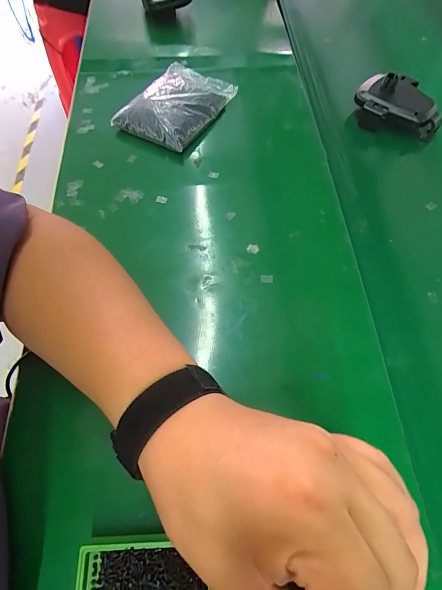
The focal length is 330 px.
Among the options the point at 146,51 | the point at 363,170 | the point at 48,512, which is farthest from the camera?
the point at 146,51

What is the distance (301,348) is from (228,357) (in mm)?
71

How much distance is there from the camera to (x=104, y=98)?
0.46 metres

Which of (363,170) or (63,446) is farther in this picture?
(363,170)

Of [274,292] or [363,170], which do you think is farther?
[363,170]

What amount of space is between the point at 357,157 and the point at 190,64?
300mm

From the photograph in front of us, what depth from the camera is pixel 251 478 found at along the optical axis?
5.22 inches

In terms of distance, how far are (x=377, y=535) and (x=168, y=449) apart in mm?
94

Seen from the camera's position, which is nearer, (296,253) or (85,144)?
(296,253)

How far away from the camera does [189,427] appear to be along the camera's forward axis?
0.535ft

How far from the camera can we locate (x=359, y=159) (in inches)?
17.21

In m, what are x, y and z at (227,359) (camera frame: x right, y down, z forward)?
(0.006, 0.061, 0.313)

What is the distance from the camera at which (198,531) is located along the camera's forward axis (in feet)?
0.46

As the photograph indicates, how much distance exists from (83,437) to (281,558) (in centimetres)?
25.1

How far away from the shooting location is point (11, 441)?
1.002 ft

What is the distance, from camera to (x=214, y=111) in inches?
17.76

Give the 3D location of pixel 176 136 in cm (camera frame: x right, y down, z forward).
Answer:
(-5.5, -19.8, 41.1)

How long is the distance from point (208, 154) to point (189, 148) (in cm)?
2.6

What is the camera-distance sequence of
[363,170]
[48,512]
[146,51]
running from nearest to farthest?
[48,512] → [363,170] → [146,51]

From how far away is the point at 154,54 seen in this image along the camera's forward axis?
0.55 m

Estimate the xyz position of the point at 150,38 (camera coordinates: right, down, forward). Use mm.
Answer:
(-107, -385, 495)

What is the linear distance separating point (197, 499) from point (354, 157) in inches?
17.42

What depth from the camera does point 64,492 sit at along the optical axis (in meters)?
0.30
